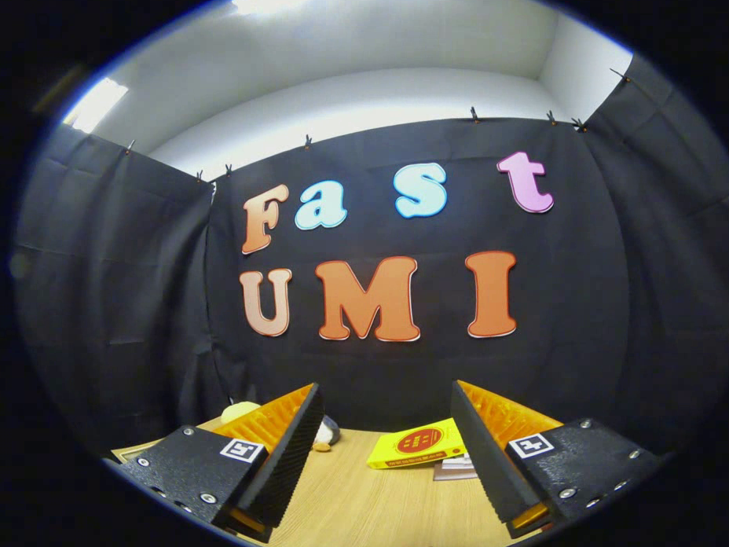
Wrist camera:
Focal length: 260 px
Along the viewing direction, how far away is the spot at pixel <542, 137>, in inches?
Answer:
28.6in
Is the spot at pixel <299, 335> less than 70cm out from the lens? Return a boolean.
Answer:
false
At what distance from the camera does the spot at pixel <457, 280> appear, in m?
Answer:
0.765m
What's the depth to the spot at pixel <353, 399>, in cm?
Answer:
81.3cm
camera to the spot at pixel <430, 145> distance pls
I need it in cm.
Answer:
87.4cm
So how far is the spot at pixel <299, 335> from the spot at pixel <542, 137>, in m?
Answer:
1.347m
